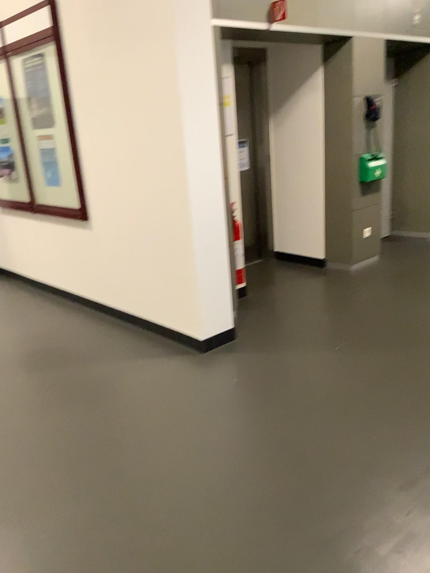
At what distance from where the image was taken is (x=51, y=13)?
12.7ft

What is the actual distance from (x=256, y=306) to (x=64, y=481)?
7.94ft

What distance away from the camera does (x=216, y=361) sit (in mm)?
3490

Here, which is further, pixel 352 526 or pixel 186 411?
pixel 186 411

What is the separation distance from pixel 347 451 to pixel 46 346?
7.93 feet

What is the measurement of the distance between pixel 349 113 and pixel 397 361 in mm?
2578

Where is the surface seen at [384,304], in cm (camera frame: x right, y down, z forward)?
(138, 14, 433)

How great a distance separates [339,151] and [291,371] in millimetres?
2478

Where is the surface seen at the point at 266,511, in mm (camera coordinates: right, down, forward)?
(205, 889, 2101)

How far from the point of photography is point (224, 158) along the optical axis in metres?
4.33

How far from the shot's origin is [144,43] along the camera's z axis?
318 centimetres

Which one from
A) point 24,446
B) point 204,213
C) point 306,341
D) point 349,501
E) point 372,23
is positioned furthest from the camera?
point 372,23

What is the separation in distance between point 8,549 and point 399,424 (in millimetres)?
1818

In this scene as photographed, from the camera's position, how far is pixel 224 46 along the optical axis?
4.38m

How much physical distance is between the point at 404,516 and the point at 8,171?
440 centimetres

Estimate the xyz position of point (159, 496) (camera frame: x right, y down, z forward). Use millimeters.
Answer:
(-233, 880, 2234)

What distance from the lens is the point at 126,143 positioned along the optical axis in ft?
11.7

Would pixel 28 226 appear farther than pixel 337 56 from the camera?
Yes

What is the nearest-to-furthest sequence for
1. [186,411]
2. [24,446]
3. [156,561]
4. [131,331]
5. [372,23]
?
[156,561] < [24,446] < [186,411] < [131,331] < [372,23]

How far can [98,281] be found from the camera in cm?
432

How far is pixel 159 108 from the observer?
3.23 metres

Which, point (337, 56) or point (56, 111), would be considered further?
point (337, 56)

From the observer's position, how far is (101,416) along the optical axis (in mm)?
2906
